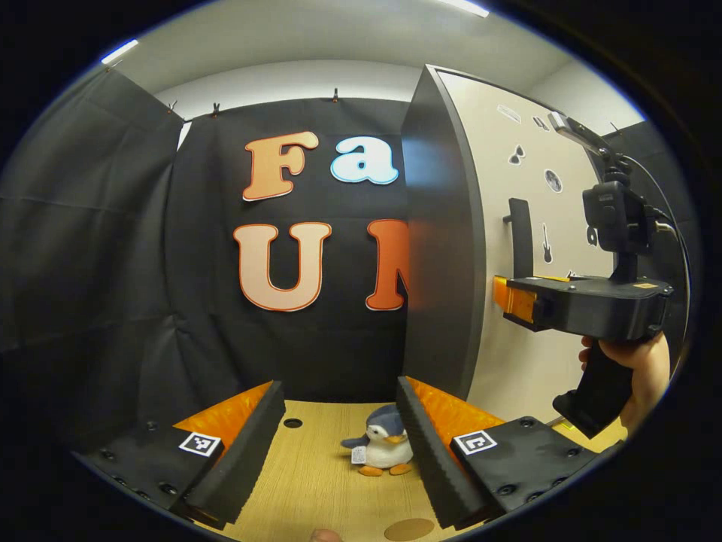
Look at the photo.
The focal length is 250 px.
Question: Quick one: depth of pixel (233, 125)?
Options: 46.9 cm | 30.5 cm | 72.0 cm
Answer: 72.0 cm

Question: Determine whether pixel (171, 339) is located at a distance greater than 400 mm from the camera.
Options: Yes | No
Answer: Yes

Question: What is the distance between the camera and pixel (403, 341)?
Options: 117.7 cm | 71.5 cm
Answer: 71.5 cm

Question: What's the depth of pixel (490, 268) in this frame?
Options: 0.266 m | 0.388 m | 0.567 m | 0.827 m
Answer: 0.266 m

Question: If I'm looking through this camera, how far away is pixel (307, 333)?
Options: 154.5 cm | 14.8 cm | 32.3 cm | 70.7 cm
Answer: 70.7 cm

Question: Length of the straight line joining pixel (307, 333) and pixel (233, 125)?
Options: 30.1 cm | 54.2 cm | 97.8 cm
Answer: 97.8 cm

